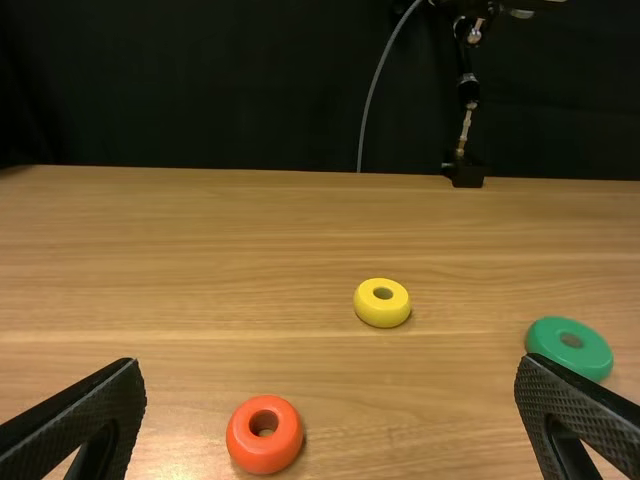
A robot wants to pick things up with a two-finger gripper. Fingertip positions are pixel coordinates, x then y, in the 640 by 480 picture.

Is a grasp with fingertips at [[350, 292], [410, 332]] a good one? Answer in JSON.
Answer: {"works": true}

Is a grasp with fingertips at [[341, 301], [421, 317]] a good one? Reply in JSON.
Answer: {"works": true}

